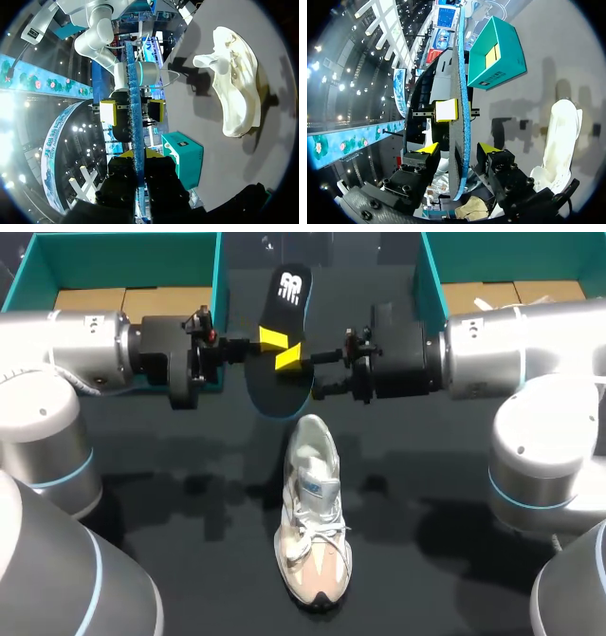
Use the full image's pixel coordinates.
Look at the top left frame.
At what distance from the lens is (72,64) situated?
3.587m

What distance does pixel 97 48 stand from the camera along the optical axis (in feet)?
1.106

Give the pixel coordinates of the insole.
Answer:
(133, 84)

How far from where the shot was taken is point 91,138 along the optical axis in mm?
5194

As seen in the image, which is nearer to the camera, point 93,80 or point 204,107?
point 204,107

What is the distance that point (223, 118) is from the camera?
0.180 meters

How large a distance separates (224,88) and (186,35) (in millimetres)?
383

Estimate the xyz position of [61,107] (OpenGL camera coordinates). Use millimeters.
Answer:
(-3822, 168, -3252)

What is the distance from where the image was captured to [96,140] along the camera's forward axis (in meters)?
5.629

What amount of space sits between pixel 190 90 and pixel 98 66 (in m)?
2.561

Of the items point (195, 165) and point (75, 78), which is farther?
point (75, 78)

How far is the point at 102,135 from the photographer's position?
589.5cm

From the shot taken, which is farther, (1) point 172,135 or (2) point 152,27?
(2) point 152,27

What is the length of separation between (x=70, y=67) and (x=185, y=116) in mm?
5362

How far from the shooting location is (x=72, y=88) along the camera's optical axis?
3594 millimetres

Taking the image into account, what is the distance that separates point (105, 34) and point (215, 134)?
2.011ft

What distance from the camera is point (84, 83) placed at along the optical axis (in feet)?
15.234

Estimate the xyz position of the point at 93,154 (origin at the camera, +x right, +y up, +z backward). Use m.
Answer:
(-3.275, -2.638, -5.101)
